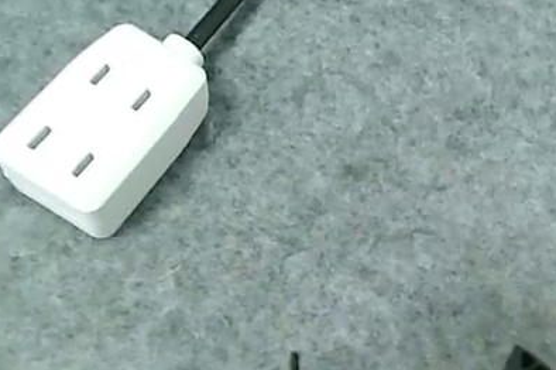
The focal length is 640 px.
true length of the white outlet socket at 100,124 = 5.1 cm
distance camera to the white outlet socket at 100,124 = 13.9 cm
